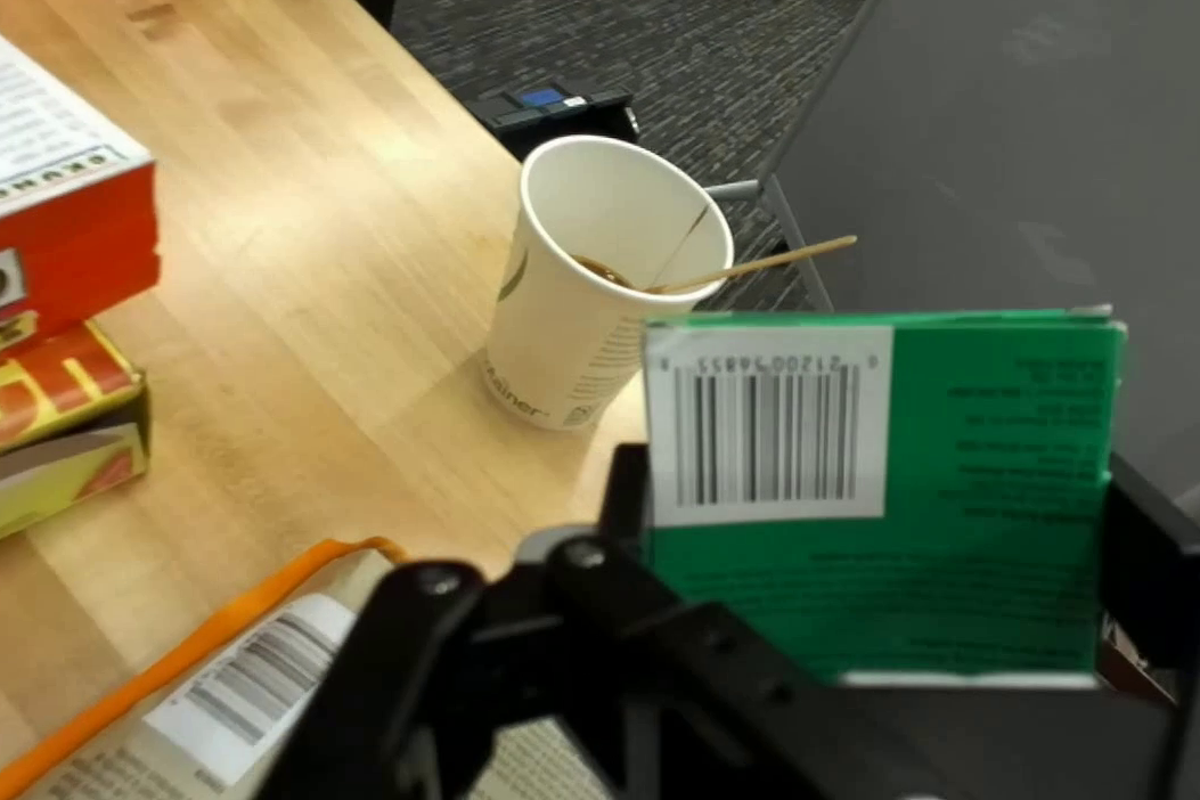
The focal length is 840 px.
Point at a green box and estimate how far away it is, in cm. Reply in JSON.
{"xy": [995, 435], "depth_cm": 14.8}
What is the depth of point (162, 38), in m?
0.423
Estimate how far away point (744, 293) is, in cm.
214.3
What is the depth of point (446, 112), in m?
0.487
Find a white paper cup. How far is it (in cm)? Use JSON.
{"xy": [563, 333], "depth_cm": 32.0}
